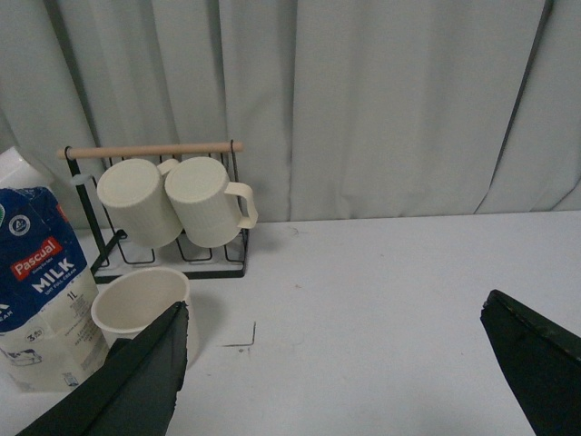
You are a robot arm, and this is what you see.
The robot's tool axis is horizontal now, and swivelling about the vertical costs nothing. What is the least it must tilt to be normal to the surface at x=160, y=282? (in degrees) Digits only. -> 3
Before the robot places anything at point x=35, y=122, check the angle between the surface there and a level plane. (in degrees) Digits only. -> 85
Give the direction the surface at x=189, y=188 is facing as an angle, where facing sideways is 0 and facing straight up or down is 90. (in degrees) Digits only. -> 59
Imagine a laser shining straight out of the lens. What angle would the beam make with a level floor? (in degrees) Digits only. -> 31
